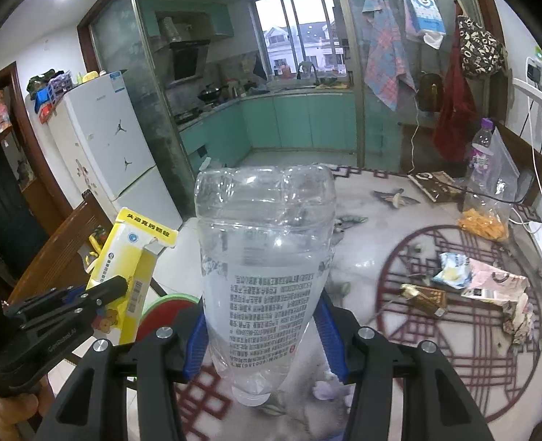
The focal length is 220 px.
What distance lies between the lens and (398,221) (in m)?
0.44

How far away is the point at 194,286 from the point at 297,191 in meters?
1.42

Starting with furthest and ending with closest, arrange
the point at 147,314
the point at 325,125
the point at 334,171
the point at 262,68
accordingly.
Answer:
the point at 262,68
the point at 325,125
the point at 334,171
the point at 147,314

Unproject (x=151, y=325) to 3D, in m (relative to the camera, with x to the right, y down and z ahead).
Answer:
(-0.302, 0.263, 0.462)

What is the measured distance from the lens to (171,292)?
4.345 ft

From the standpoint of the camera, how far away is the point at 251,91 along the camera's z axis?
8.130 feet

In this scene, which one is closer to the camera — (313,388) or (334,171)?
(313,388)

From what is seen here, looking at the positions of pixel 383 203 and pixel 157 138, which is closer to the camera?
pixel 383 203

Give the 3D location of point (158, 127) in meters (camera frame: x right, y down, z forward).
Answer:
(-0.835, -0.715, 1.422)

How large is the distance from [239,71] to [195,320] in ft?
11.09

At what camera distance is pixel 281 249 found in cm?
7.7

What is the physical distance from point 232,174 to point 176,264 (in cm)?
162.9

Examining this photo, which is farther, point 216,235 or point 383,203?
point 383,203

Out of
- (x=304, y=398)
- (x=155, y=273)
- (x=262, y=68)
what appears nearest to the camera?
(x=304, y=398)

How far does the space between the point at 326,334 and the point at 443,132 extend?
1.07 metres

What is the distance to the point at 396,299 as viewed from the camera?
0.31m

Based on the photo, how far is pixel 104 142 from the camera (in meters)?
1.07

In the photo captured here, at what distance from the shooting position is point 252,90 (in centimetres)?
247.7

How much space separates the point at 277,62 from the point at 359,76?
7.527 feet

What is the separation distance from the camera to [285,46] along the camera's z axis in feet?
7.56

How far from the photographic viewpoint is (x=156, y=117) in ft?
4.47

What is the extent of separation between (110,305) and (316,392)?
264 mm

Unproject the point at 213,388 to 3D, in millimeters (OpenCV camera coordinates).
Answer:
(-82, 239, 245)
